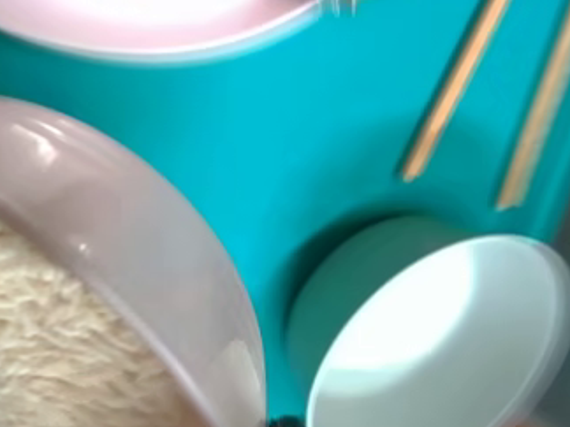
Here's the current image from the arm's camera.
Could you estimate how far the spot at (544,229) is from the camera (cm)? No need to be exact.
26 cm.
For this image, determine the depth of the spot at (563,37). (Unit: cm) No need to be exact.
23 cm.
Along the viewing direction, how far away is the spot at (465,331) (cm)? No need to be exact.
27 cm.
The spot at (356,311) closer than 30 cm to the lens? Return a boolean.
True
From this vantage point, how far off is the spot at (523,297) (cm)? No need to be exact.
25 cm.
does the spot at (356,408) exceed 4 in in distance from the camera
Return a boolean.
True
